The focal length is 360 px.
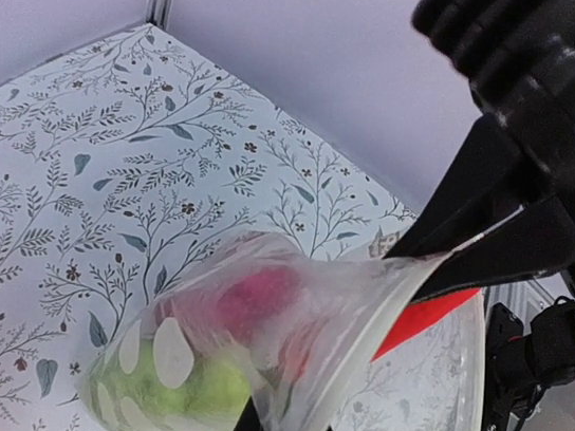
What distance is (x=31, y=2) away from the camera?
33.5cm

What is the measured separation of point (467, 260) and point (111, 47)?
22.11 inches

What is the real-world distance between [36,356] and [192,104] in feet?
1.179

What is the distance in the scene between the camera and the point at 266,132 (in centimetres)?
47.8

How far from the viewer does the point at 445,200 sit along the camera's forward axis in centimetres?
11.7

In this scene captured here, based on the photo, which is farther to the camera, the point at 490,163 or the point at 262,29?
the point at 262,29

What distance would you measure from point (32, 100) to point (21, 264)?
0.756ft

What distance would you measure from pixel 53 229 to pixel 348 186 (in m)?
0.360

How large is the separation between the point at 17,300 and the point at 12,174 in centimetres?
14.4

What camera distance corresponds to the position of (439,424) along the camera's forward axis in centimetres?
33.1

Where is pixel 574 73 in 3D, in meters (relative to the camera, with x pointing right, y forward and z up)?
(0.032, 0.029, 0.016)

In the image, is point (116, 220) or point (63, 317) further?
point (116, 220)

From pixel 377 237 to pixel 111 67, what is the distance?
43.9 centimetres

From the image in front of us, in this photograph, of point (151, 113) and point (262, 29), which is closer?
point (151, 113)

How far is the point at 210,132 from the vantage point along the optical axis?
0.443 metres

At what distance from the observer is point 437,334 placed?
0.398m

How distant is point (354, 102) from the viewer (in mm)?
518

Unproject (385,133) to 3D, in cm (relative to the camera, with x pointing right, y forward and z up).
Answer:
(14.8, 52.4, 12.4)

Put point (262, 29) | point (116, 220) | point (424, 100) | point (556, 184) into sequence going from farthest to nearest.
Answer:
1. point (262, 29)
2. point (424, 100)
3. point (116, 220)
4. point (556, 184)

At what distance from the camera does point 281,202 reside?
0.420 meters

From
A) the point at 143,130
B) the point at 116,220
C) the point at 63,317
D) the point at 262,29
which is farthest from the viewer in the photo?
the point at 262,29

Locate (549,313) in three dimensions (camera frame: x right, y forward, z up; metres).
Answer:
(0.292, 0.319, -0.107)

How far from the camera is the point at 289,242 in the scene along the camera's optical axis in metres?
0.381
